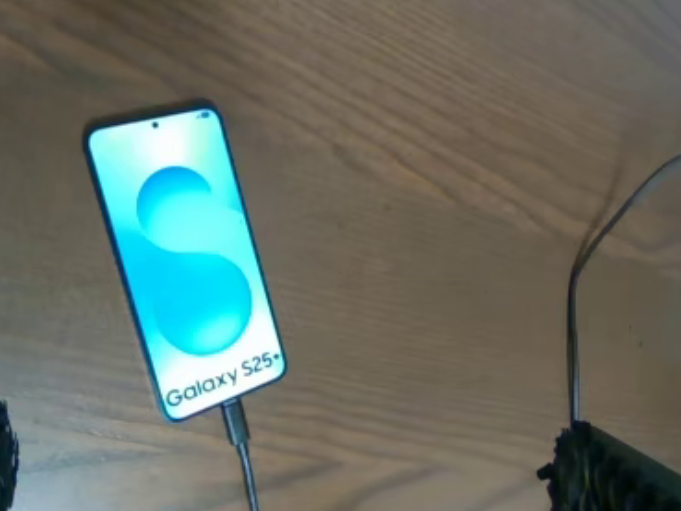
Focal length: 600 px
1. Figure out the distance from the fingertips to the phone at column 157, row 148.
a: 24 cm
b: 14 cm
a: 24 cm
